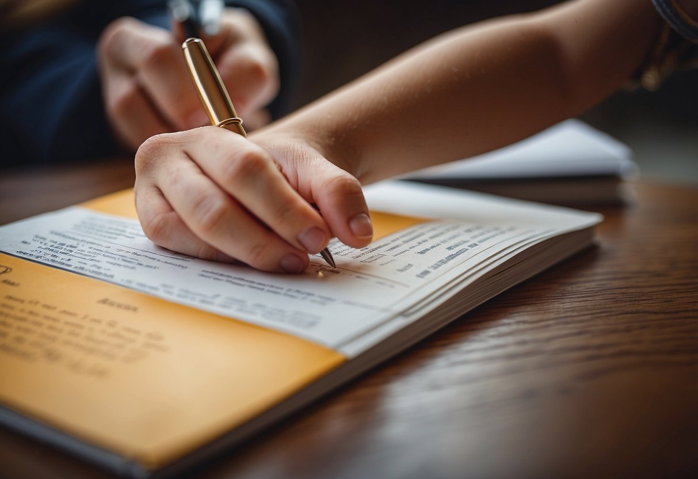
width across the gold pen located at (x=217, y=96) - 0.5 inches
the gold pen located at (x=217, y=96) distance from viewpoint - 14.1 inches
